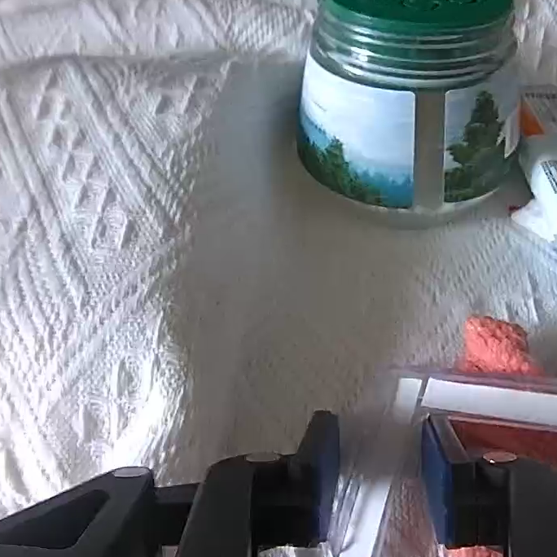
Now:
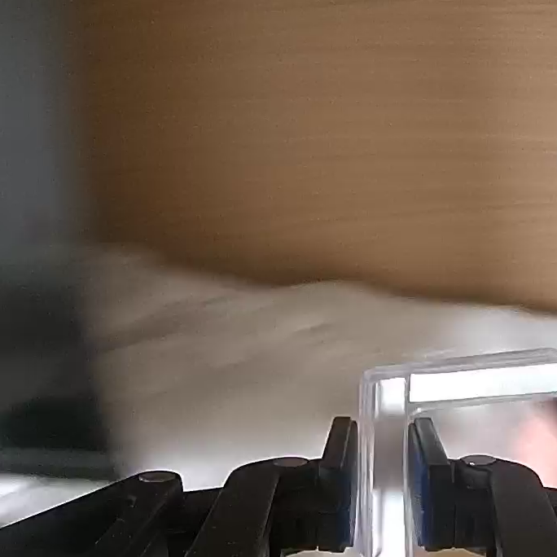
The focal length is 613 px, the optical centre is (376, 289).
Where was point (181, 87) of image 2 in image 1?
out of view
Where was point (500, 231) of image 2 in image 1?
out of view
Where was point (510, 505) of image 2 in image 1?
on the gripper
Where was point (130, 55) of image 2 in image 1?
out of view
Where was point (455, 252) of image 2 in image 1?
out of view
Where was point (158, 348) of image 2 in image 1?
out of view
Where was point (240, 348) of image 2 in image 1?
out of view
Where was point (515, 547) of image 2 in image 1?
on the gripper
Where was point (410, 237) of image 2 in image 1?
out of view
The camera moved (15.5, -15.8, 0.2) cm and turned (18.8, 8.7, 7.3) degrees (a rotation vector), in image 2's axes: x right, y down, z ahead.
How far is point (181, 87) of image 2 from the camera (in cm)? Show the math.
Match in image 1: out of view, so can't triangulate
Estimated depth ≈ 32.6 cm
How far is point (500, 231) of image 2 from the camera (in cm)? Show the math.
Match in image 1: out of view, so can't triangulate
Estimated depth ≈ 39.9 cm
